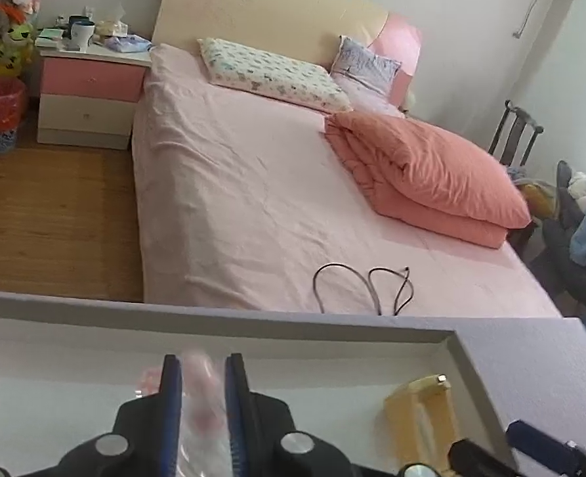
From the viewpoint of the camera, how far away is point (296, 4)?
1.796 m

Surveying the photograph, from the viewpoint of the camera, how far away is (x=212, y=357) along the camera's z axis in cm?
21.1

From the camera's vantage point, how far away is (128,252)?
1.246m

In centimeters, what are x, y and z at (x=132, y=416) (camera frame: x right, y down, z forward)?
(-3.5, 4.0, 7.9)

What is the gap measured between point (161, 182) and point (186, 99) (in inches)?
16.02

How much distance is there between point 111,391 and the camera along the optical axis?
0.577 ft

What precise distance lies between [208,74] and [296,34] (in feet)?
2.044

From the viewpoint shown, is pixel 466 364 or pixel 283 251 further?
pixel 283 251

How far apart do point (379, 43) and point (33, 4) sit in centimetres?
176.5

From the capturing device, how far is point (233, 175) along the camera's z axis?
1.024m

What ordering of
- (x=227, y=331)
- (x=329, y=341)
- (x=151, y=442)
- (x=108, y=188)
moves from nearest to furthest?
(x=151, y=442), (x=227, y=331), (x=329, y=341), (x=108, y=188)

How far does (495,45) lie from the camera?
2.416m

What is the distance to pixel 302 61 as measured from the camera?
1.926 meters

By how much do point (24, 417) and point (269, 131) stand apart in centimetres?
128.0

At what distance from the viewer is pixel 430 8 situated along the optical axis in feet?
6.870

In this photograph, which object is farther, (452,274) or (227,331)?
(452,274)

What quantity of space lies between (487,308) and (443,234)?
0.318 m

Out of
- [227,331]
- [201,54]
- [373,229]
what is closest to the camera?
[227,331]

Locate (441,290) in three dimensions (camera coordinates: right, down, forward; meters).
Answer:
(0.407, 0.131, 1.036)

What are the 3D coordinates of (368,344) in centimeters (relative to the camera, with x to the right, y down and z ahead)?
(5.3, 7.0, 26.4)

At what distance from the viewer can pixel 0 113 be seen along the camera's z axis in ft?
4.006

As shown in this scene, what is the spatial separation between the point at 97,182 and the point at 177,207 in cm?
74.8

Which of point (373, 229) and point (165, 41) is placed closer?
point (373, 229)
